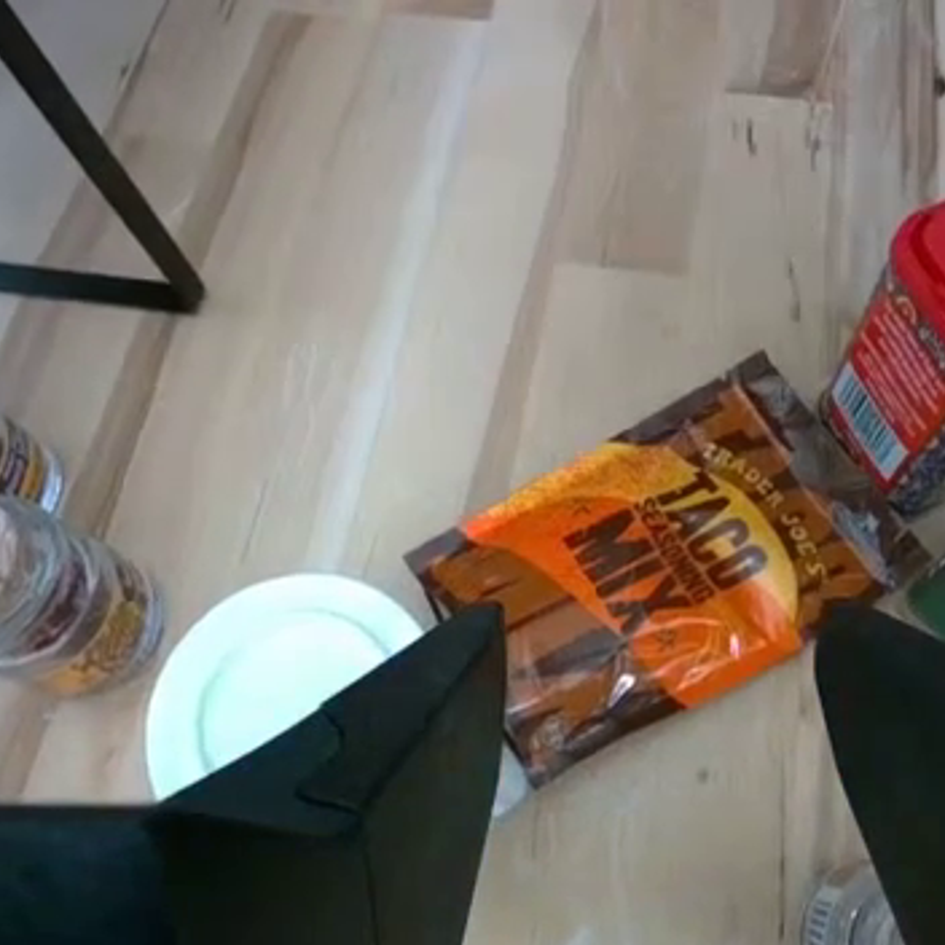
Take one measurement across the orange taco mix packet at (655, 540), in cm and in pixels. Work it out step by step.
True span: about 7.6 cm
Edges: (602, 446), (736, 684)
Span in pixels = sqrt((736 - 602)^2 + (684 - 446)^2) = 273 px
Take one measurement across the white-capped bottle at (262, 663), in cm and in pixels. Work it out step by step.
True span: about 3.9 cm
Edges: (146, 727), (386, 596)
Span in pixels = sqrt((386 - 146)^2 + (727 - 596)^2) = 273 px
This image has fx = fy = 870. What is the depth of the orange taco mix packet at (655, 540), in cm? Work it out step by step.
Distance from the camera = focal length * true span / span in pixels = 870 * 7.6 / 273 = 24.2 cm
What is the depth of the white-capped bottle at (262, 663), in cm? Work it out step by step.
Distance from the camera = focal length * true span / span in pixels = 870 * 3.9 / 273 = 12.4 cm
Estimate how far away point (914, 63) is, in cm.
31.7
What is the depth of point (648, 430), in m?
0.258
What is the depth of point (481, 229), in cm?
29.4
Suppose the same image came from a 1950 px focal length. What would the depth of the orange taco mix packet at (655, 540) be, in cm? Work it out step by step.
Distance from the camera = focal length * true span / span in pixels = 1950 * 7.6 / 273 = 54.3 cm
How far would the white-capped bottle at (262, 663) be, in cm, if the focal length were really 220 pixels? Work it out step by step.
Distance from the camera = focal length * true span / span in pixels = 220 * 3.9 / 273 = 3.1 cm
